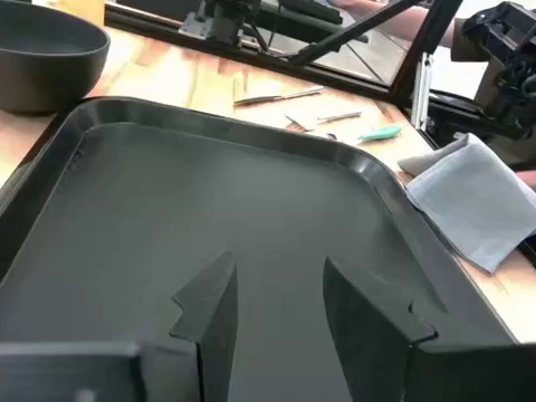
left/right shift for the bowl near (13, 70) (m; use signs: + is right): -0.21
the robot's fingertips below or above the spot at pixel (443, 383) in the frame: above
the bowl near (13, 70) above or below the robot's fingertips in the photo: above
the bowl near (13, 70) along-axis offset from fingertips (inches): 9
